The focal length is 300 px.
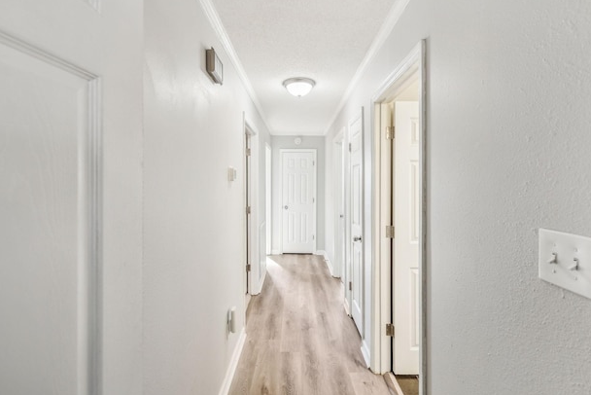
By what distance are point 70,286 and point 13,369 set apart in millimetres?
112

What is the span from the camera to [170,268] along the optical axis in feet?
3.96

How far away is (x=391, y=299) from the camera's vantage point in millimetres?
2195

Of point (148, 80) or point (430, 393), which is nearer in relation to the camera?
point (148, 80)

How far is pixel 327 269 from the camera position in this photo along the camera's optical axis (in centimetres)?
493

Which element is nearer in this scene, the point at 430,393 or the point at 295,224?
the point at 430,393

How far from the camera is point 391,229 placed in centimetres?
216

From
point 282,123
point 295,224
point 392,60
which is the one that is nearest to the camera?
point 392,60

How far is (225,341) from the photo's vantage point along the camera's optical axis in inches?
82.2

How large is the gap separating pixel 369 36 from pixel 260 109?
218cm

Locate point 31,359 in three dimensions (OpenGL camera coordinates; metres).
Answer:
(-0.32, -0.20, -0.37)

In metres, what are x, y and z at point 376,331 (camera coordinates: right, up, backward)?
(0.58, -0.96, -2.19)

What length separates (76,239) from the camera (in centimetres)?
44

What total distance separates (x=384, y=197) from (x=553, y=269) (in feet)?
4.85

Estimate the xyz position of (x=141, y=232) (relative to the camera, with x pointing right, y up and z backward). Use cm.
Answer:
(-32, -7, -63)

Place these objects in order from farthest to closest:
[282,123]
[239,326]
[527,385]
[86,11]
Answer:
[282,123], [239,326], [527,385], [86,11]

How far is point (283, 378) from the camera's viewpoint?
218cm

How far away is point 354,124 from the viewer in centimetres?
291

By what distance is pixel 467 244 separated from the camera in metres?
1.05

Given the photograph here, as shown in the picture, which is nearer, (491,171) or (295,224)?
(491,171)

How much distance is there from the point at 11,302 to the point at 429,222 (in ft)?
4.47

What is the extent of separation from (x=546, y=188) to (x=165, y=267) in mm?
1207

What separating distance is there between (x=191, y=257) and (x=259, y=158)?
2.62 meters
